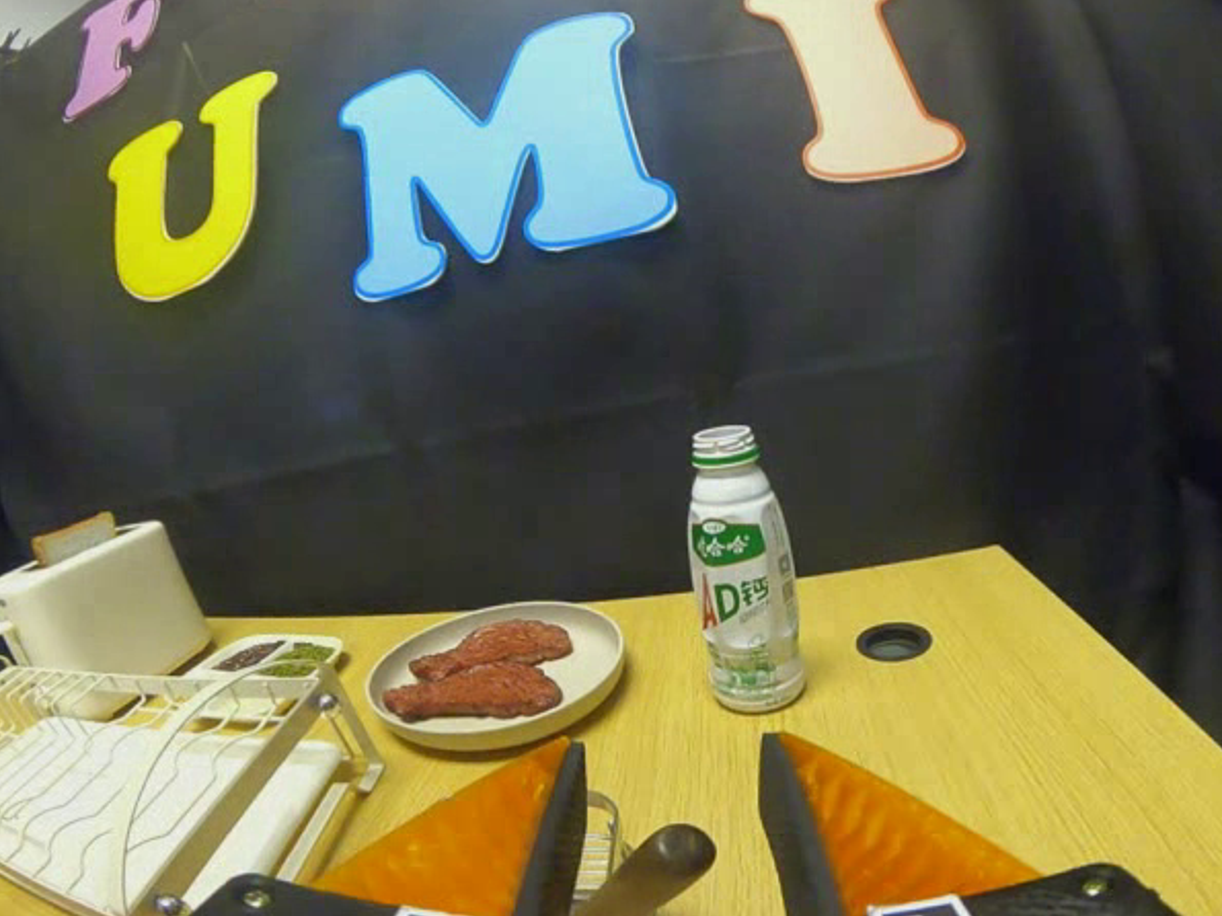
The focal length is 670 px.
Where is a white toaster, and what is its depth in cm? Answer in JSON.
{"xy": [103, 600], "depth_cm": 44.0}
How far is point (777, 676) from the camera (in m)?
0.39
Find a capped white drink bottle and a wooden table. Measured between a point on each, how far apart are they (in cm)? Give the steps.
Capped white drink bottle: pixel (744, 569), depth ≈ 37.2 cm
Wooden table: pixel (1025, 742), depth ≈ 30.2 cm
Gap in the image plane ≈ 18.3 cm
Depth gap = 37.2 - 30.2 = 7.0 cm
Distance = √(gap in the image plane² + depth gap²) = √(18.3² + 7.0²) = 19.6 cm
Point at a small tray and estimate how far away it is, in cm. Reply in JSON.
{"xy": [274, 658], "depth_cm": 52.5}
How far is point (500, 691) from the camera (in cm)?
43.9
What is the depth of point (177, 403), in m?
0.64
